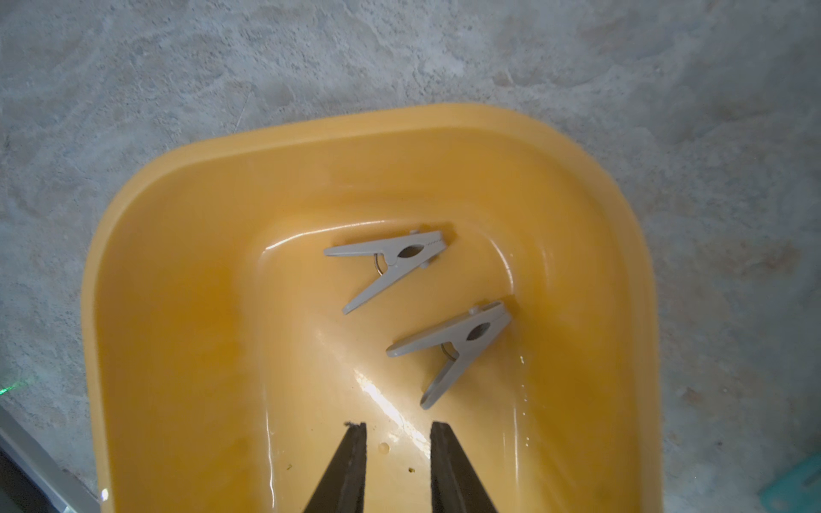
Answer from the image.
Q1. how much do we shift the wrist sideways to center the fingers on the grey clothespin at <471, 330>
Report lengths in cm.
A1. 3.1 centimeters right, roughly.

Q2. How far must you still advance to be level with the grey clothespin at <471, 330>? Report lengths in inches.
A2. 1.6 inches more.

